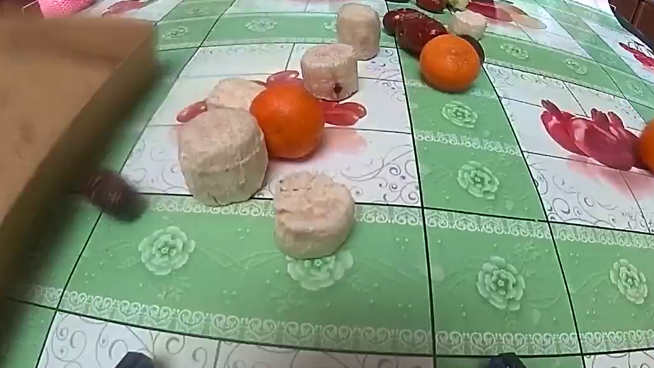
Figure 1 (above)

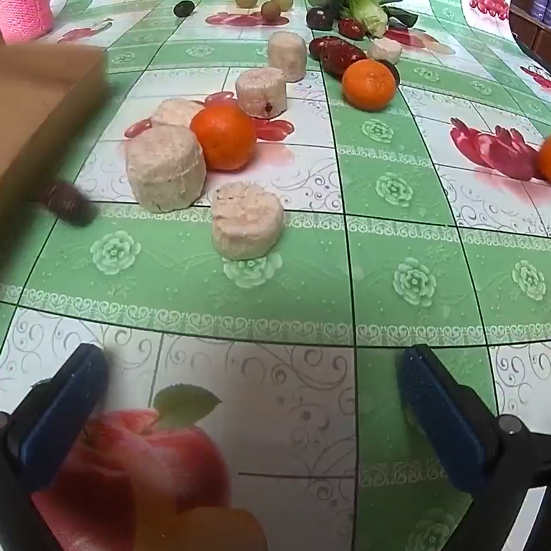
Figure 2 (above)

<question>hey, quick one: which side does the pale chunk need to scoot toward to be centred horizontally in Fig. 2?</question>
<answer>right</answer>
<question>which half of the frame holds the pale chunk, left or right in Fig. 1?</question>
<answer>left</answer>
